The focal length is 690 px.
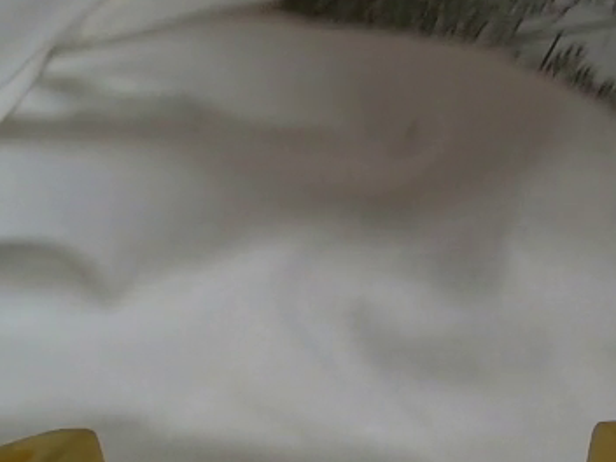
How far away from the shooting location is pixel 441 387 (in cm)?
17.9

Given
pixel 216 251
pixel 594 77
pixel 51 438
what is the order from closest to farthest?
pixel 51 438
pixel 594 77
pixel 216 251

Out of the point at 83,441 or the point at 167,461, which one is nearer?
the point at 83,441

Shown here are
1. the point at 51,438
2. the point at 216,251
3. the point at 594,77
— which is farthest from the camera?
the point at 216,251

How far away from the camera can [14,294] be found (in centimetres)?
20.3

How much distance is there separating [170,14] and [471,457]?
14.6cm

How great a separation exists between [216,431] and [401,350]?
0.056 metres

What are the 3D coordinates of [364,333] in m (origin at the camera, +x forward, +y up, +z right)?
(0.183, -0.027, 0.015)

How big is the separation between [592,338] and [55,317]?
0.148 m

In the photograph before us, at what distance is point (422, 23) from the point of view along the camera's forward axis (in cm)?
17.9

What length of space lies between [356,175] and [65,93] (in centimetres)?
8.9

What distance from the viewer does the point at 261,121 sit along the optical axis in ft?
0.617

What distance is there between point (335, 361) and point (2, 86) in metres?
0.126

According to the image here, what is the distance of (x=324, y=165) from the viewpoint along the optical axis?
0.606ft

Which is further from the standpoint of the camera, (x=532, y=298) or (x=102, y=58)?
(x=102, y=58)

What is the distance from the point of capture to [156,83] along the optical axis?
19.4 centimetres

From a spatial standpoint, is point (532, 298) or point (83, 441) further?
point (532, 298)

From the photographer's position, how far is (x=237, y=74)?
18.9 centimetres

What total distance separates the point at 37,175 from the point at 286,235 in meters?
0.076

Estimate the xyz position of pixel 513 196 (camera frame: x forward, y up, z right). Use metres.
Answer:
(0.175, 0.009, 0.053)

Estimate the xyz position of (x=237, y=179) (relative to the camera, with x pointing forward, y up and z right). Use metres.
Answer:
(0.190, 0.014, -0.019)

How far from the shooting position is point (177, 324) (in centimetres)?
19.3

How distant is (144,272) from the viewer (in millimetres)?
195
